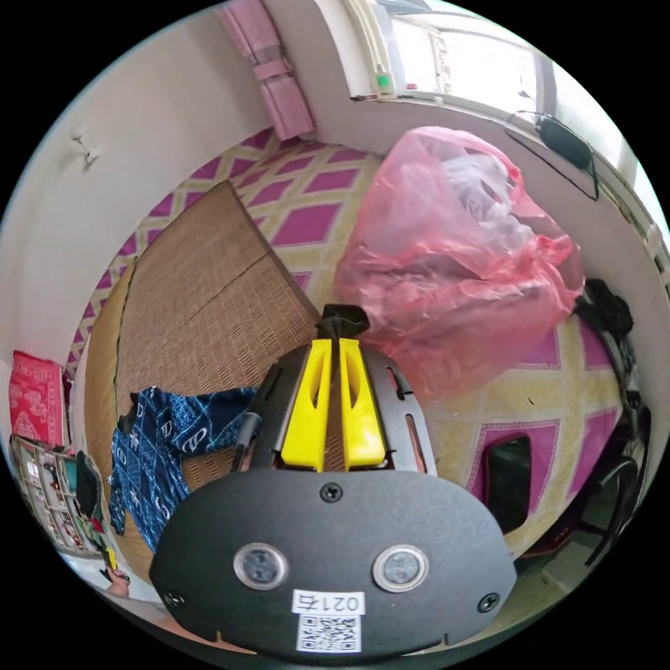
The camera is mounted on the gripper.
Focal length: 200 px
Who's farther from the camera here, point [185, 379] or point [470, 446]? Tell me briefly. Point [185, 379] is farther.
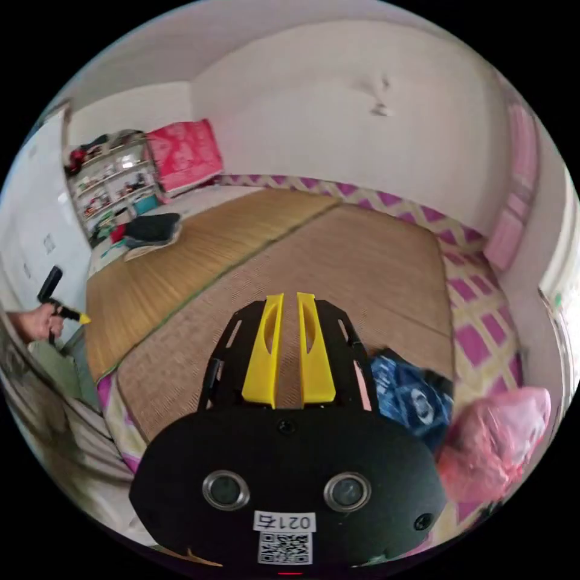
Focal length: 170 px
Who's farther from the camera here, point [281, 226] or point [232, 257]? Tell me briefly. Point [281, 226] is farther.
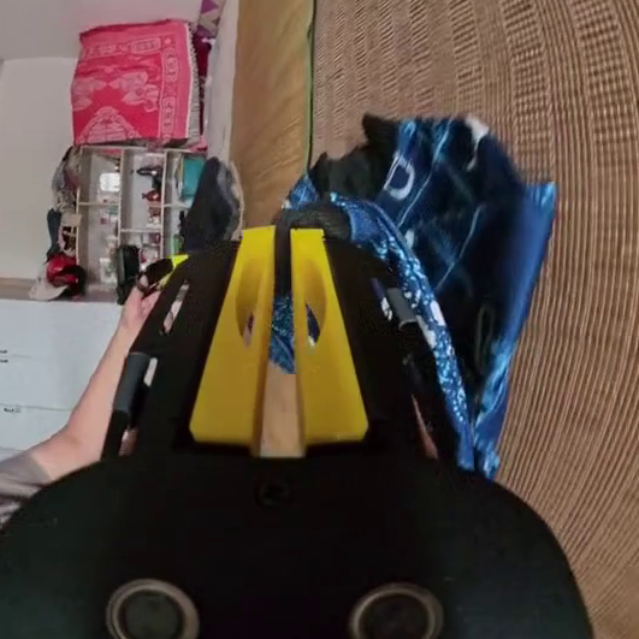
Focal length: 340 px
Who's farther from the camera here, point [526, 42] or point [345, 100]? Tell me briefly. Point [345, 100] is farther.
